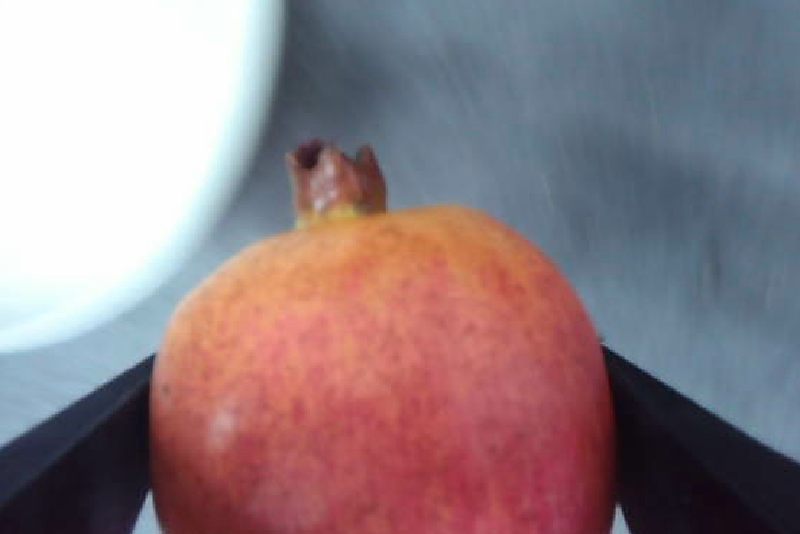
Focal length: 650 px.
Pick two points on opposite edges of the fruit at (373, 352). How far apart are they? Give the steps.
Physical size ≈ 6.6 cm
Edges: (159, 352), (602, 352)
Apparent size = 602 - 159 = 443 px
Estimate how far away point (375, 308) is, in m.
0.083
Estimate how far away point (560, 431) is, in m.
0.083
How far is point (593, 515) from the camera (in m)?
0.086
